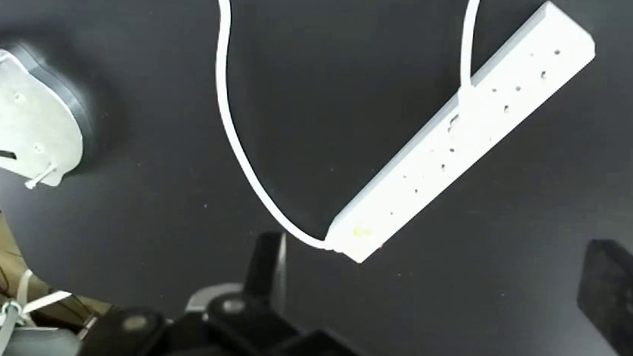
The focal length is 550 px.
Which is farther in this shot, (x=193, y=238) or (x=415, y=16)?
(x=193, y=238)

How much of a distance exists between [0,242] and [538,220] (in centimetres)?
228.3

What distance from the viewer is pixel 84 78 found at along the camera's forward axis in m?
0.637

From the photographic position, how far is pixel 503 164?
0.532m

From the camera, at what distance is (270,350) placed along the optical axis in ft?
0.310

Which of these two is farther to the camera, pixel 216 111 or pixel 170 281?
pixel 170 281

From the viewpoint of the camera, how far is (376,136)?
56.0 centimetres

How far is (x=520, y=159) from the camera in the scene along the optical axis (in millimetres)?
523

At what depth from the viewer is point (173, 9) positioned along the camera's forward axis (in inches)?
21.65

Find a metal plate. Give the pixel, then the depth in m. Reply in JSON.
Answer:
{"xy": [5, 116], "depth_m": 0.684}

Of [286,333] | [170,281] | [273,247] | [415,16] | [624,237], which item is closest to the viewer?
[286,333]

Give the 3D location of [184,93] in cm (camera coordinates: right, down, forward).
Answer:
(-14.2, -9.1, 60.3)

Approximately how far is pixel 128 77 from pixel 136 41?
4.8 cm

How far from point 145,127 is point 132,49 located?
0.097m

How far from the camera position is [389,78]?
0.519 m

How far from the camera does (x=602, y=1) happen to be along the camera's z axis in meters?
0.426

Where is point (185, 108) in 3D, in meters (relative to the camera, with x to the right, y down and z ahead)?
(-0.144, -0.076, 0.617)

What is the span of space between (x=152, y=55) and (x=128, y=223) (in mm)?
271

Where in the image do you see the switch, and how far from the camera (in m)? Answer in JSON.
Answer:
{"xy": [362, 231], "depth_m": 0.590}
